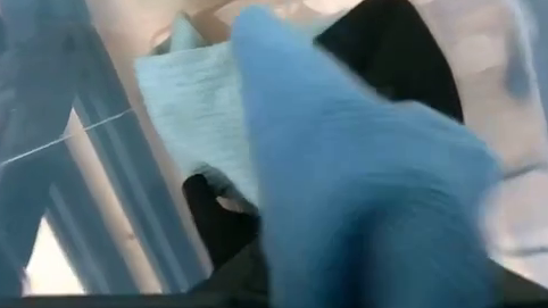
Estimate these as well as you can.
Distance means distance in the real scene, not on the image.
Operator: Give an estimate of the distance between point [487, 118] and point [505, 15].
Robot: 5.1 centimeters
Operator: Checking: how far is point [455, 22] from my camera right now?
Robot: 17.6 centimeters
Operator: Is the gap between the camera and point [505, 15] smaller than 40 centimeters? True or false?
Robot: true
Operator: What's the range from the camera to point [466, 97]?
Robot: 18.4 centimeters
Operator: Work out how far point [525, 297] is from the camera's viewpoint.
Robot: 5.2 centimeters
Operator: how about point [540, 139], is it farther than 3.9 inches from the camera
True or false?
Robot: true
